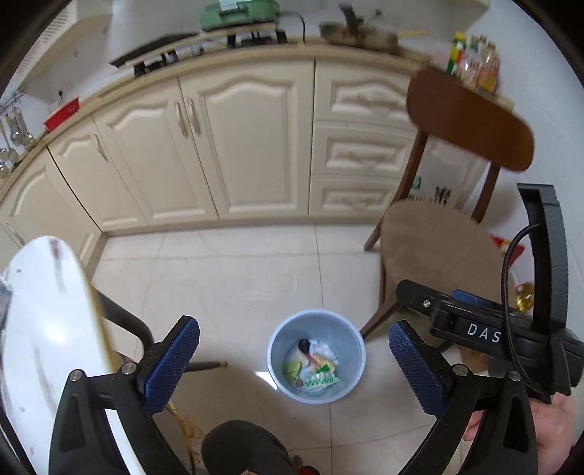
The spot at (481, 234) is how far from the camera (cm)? That's 54.1 centimetres.
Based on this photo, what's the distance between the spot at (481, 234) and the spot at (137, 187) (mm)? Estimated: 1316 millimetres.
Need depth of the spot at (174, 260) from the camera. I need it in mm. Estimated at 986 millimetres.
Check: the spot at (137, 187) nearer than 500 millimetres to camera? Nope
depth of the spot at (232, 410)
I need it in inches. Its depth is about 25.4 inches.
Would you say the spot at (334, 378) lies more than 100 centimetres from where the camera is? Nope
